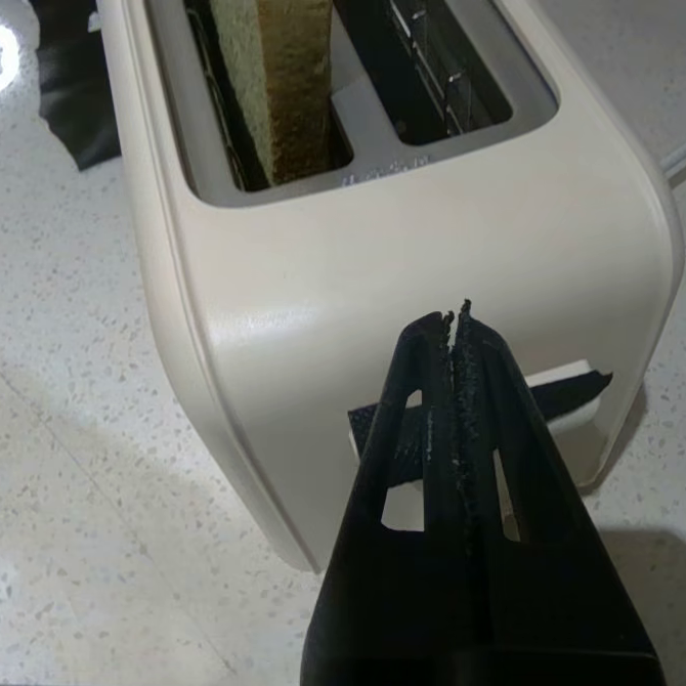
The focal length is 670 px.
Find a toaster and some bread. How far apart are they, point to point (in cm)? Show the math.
Toaster: at (488, 201), depth ≈ 14.6 cm
Bread: at (274, 32), depth ≈ 15.3 cm
Gap across the image ≈ 6.3 cm
Depth gap = 15.3 - 14.6 = 0.7 cm
Total distance = √(gap across the image² + depth gap²) = √(6.3² + 0.7²) = 6.3 cm
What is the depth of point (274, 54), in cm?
15.7
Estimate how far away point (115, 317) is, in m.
0.325
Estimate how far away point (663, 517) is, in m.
0.280
